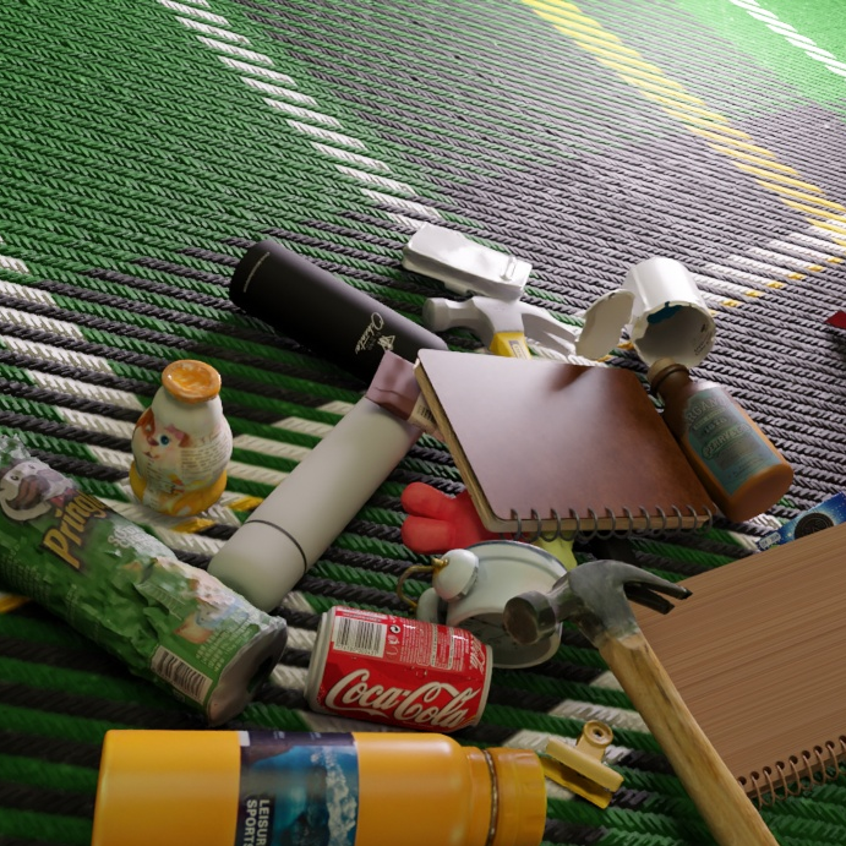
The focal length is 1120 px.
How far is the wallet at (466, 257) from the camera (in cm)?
104.2
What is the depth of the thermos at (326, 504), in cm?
77.7
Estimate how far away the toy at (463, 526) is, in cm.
80.3
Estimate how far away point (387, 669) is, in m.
0.654
